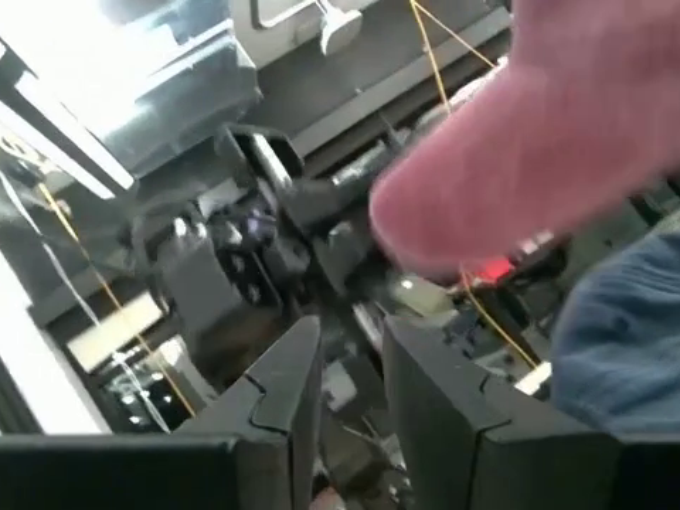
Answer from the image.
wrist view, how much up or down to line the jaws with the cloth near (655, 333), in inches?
down: 3.1 in

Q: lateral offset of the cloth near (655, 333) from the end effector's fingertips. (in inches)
right: 7.3 in

